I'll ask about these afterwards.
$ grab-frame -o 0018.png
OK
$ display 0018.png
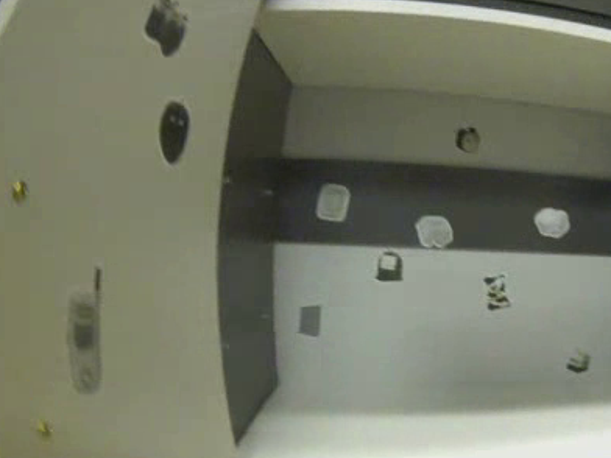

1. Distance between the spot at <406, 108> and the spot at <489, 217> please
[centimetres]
20.2 centimeters
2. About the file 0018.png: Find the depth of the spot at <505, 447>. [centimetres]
40.1 centimeters
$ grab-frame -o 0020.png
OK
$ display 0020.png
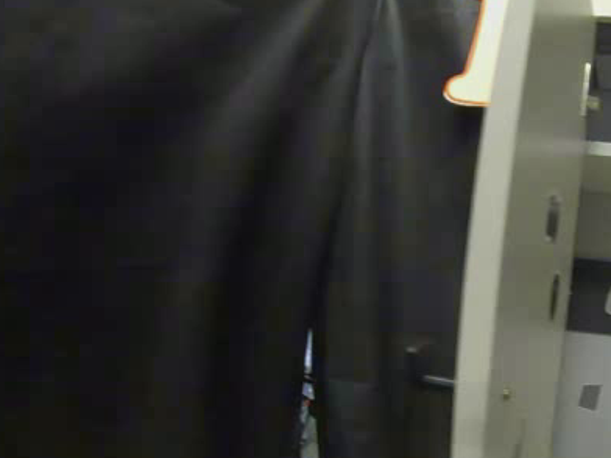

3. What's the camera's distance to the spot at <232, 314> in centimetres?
74.0 centimeters
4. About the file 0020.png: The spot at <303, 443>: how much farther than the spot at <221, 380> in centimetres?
23.5 centimeters
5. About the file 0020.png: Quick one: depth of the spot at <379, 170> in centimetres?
90.4 centimeters
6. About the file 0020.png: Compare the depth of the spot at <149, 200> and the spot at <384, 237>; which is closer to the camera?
the spot at <149, 200>
